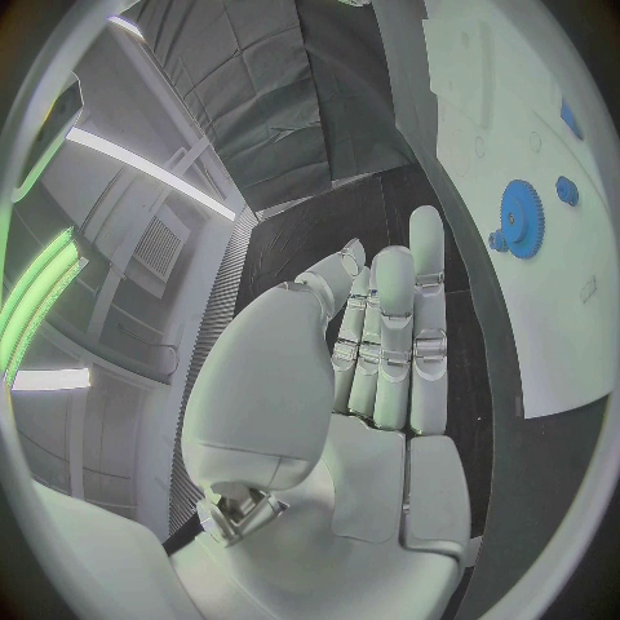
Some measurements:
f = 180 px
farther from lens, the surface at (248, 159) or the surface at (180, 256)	surface at (180, 256)
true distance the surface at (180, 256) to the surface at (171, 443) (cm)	165.4
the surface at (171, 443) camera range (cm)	101.5
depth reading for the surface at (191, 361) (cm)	122.6
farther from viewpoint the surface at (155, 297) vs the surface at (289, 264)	surface at (155, 297)
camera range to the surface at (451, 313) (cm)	57.6
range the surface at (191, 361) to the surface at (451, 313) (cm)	172.6
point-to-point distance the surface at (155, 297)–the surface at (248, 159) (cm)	154.1
